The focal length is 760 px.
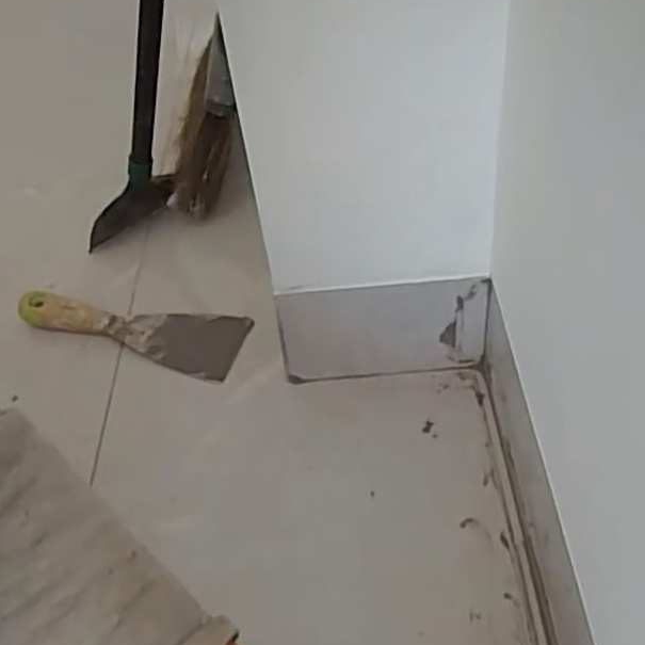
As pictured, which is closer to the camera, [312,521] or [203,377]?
[312,521]

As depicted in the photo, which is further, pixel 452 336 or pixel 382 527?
pixel 452 336

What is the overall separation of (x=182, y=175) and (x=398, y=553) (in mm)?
426

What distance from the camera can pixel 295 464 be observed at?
1.850 ft

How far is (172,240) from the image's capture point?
782 mm

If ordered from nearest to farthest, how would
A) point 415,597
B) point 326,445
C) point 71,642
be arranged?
point 71,642 < point 415,597 < point 326,445

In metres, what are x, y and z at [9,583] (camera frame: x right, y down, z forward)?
(-0.129, 0.107, 0.319)

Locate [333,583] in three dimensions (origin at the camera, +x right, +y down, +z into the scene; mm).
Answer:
(7, 170, 500)

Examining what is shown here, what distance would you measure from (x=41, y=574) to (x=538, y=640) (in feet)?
0.968

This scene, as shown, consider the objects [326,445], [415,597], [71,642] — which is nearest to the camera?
[71,642]

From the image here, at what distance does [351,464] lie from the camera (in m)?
0.558

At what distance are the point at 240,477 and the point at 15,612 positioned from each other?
253mm

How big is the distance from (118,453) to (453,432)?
0.254m

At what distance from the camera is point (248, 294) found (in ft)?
2.603

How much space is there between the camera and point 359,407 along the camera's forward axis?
1.938 ft

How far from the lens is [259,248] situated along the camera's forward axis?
2.534 ft

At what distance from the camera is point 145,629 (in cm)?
32.4

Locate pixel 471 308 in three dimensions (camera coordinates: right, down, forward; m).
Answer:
(0.110, -0.010, 0.558)

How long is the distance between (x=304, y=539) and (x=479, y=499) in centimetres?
12.3

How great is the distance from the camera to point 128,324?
2.157ft

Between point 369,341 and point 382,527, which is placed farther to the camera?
point 369,341

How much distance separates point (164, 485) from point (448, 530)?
207mm

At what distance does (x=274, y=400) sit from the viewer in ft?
1.989
